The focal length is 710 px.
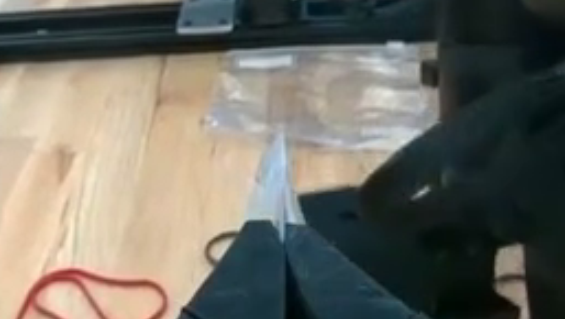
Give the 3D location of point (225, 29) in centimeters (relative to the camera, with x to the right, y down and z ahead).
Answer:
(-5.3, -11.7, 63.5)

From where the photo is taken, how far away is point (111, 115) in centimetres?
56.6

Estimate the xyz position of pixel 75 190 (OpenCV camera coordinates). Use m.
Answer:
(-0.145, 0.021, 0.488)

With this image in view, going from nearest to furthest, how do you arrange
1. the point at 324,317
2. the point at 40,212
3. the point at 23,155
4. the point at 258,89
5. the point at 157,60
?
the point at 324,317
the point at 40,212
the point at 23,155
the point at 258,89
the point at 157,60

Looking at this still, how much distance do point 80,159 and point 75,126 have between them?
0.149ft

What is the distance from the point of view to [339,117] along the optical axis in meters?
0.551

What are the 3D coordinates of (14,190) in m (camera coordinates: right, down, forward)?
(-0.191, 0.022, 0.489)

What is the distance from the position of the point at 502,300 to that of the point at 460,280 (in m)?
0.020

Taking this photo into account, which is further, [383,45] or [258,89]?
[383,45]

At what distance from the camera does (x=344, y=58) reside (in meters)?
0.629

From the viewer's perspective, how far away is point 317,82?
1.959ft

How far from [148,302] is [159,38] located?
311 mm

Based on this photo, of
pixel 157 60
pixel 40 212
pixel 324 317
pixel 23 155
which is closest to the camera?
pixel 324 317

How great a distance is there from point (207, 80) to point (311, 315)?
0.537 metres

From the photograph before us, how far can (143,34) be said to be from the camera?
0.653 metres

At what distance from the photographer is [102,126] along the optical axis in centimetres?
55.1

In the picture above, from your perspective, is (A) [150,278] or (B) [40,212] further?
(B) [40,212]

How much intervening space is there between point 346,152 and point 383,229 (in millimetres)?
268

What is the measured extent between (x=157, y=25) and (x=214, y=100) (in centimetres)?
13.5

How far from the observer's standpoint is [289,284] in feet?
0.284

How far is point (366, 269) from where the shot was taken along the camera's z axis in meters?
0.237

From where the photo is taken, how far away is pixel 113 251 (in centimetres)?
43.5
